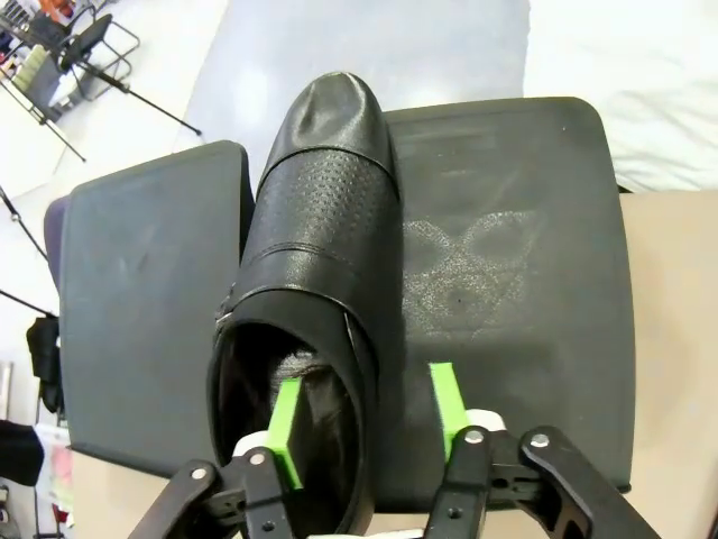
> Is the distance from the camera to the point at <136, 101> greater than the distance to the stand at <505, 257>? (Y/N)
Y
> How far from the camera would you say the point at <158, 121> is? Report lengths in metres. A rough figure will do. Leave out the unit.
2.0
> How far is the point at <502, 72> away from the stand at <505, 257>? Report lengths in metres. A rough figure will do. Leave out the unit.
1.6
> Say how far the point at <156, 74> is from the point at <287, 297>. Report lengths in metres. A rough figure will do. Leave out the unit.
2.8
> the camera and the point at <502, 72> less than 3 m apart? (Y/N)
Y
